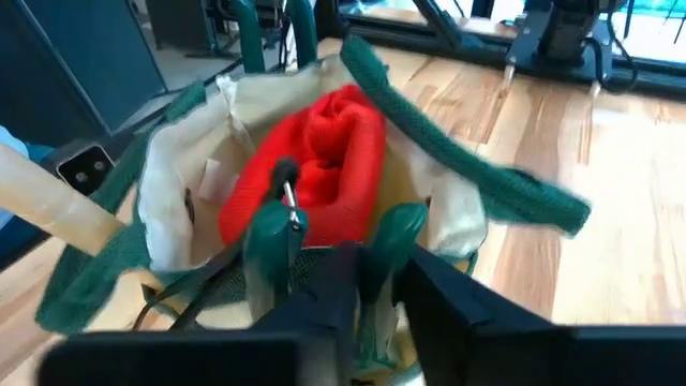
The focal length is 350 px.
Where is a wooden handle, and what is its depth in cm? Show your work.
Location: (36, 196)
Endpoints: (35, 225), (62, 183)
Apparent span = √((62 − 35)² + (225 − 183)²) = 50 px
Physical span ≈ 1.6 cm
Distance from the camera = focal length × physical span / apparent span = 350 × 1.6 / 50 = 11.2 cm
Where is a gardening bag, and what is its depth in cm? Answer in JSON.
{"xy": [189, 153], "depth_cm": 18.6}
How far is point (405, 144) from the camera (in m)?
0.17
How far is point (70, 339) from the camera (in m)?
0.04
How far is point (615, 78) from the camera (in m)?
0.43
